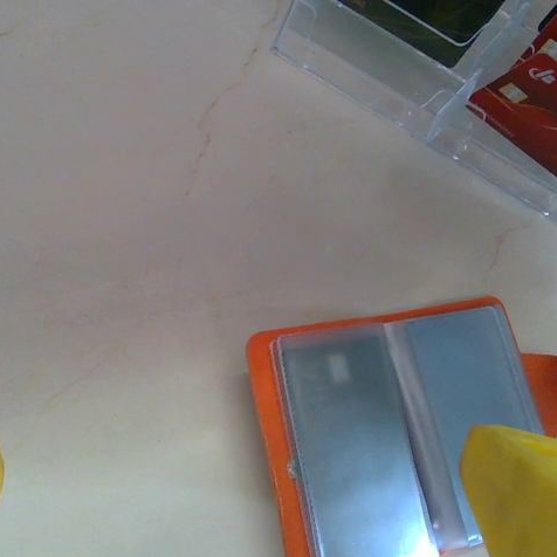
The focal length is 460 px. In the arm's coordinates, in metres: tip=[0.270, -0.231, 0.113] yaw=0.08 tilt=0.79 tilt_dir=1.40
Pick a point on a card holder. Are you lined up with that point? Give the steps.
Card holder: pixel (386, 433)
Going straight down, the gripper lands at: (173, 440)
Offset right in the picture ~ 0.082 m
Offset up in the picture ~ 0.001 m
Picture right, in the arm's axes = (cos(yaw), sin(yaw)) = (cos(0.08), sin(0.08)) = (0.997, 0.080)
Picture up, in the arm's axes = (-sin(yaw), cos(yaw)) = (-0.080, 0.997)
Move = offset right * picture right + offset up * picture up = 0.082 * (0.997, 0.080) + 0.001 * (-0.080, 0.997) = (0.082, 0.008) m
Goal = tip + move = (0.270, -0.231) + (0.082, 0.008) = (0.352, -0.223) m
Length of the move = sqrt(0.082**2 + 0.008**2) = 0.082 m
Lined up (within 0.02 m)? 0.082 >= 0.02, so no
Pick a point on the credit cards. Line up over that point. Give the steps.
Credit cards: pixel (549, 105)
Going straight down, the gripper lands at: (173, 440)
Offset right in the picture ~ 0.185 m
Offset up in the picture ~ 0.160 m
Picture right, in the arm's axes = (cos(yaw), sin(yaw)) = (cos(0.08), sin(0.08)) = (0.997, 0.080)
Picture up, in the arm's axes = (-sin(yaw), cos(yaw)) = (-0.080, 0.997)
Move = offset right * picture right + offset up * picture up = 0.185 * (0.997, 0.080) + 0.160 * (-0.080, 0.997) = (0.172, 0.174) m
Goal = tip + move = (0.270, -0.231) + (0.172, 0.174) = (0.442, -0.057) m
Length of the move = sqrt(0.172**2 + 0.174**2) = 0.245 m
Already lined up (within 0.02 m)? 0.245 >= 0.02, so no
